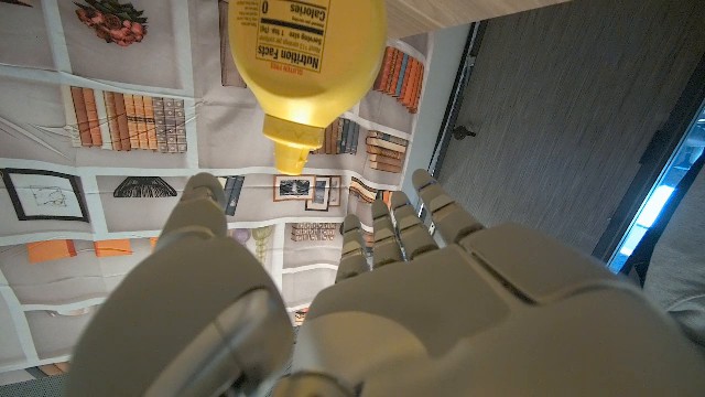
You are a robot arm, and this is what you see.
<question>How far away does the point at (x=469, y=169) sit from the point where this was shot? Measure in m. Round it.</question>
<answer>1.60 m</answer>
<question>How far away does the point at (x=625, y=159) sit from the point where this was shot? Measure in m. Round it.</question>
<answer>1.00 m</answer>
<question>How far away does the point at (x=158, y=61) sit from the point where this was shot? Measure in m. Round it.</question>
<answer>0.48 m</answer>
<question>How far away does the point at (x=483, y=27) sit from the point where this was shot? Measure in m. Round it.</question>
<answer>1.52 m</answer>
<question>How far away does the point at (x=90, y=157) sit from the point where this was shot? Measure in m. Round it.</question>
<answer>0.48 m</answer>
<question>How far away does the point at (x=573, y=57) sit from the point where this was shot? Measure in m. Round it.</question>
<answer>1.14 m</answer>
